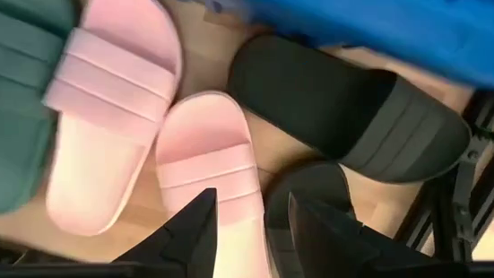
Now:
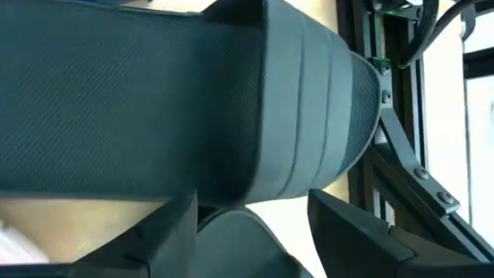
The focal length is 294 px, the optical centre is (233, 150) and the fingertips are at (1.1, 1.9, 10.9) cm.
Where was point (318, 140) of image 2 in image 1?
[392, 152]
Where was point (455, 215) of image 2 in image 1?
[464, 243]
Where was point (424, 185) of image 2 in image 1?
[457, 217]
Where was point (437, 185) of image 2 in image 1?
[467, 221]
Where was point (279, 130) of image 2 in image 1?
[371, 140]
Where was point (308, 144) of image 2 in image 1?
[384, 152]
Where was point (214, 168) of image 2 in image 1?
[333, 139]
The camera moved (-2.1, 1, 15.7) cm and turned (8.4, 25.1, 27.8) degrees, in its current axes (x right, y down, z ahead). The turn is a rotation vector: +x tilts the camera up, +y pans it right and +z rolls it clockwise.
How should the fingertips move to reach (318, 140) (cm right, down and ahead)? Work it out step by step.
In image 1: (392, 152)
Lens distortion: small
With the camera's turn undone = (392, 152) rotated by (-8.4, -25.1, -27.8) degrees = (249, 155)
Parallax in x = 249 − 318 = -69 px
Pixels from centre = 249 − 233 = 16 px
Depth = (focal length × move right − pixels from centre × move ahead) / parallax = (294 × (-2.1) − 16 × 15.7) / (-69) = (-617.4 − 251.2) / (-69) = -868.6 / (-69) = 12.6 cm
Right of the camera = (x − centre x) × depth / focal length = (318 − 233) × 12.6 / 294 = 3.6 cm
Down from the camera = (y − centre y) × depth / focal length = (140 − 150) × 12.6 / 294 = -0.4 cm
From the fingertips = (right, down, depth) − fingertips = (3.6, -0.4, 12.6) − (1.1, 1.9, 10.9) = (2.5, -2.3, 1.7) cm
Between the fingers? no
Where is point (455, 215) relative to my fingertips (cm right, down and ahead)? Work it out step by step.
In image 1: (464, 243)
Lens distortion: small
With the camera's turn undone = (464, 243) rotated by (-8.4, -25.1, -27.8) degrees = (329, 194)
Parallax in x = 329 − 455 = -126 px
Pixels from centre = 329 − 233 = 96 px
Depth = (focal length × move right − pixels from centre × move ahead) / parallax = (294 × (-2.1) − 96 × 15.7) / (-126) = (-617.4 − 1507.2) / (-126) = -2124.6 / (-126) = 16.9 cm
Right of the camera ≈ 12.9 cm
Down from the camera ≈ 3.8 cm
From the fingertips = (right, down, depth) − fingertips = (12.9, 3.8, 16.9) − (1.1, 1.9, 10.9) = (11.8, 1.9, 6.0) cm
Between the fingers? no
